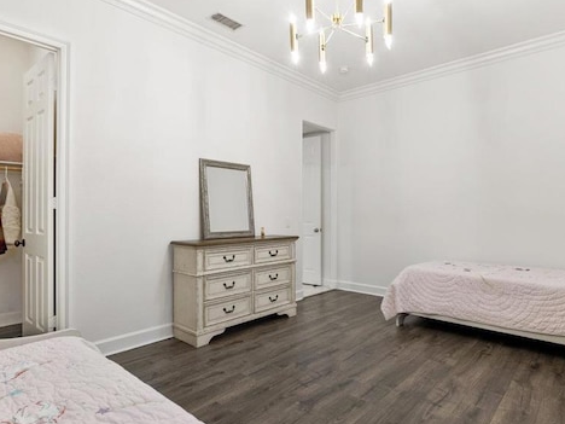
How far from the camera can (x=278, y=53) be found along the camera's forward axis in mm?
4212

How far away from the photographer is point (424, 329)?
359cm

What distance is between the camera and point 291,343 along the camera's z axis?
3.20 m

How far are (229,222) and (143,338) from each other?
1388 mm

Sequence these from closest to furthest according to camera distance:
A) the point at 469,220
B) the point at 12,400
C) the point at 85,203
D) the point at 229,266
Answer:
the point at 12,400 < the point at 85,203 < the point at 229,266 < the point at 469,220

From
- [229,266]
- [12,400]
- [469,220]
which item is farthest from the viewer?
[469,220]

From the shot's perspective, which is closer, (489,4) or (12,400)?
(12,400)

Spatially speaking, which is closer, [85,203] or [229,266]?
[85,203]

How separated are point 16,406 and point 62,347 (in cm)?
48

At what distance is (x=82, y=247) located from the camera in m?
2.89

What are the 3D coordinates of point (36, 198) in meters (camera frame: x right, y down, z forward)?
(-1.94, -0.11, 2.94)

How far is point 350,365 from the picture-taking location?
274cm

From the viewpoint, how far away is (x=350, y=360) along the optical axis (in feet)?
9.28

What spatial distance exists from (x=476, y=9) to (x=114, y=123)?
3333mm

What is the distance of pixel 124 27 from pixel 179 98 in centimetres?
71

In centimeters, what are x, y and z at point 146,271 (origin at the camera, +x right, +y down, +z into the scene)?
(-121, 53, 328)

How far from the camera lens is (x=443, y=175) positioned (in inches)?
175

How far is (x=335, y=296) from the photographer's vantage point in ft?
16.3

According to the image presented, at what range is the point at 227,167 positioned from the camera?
3948 mm

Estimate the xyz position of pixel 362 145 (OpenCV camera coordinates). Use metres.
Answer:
(1.18, -0.97, 5.21)

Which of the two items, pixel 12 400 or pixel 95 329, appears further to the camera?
pixel 95 329

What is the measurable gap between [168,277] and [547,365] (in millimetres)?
3258

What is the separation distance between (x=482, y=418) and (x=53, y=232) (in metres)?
3.14
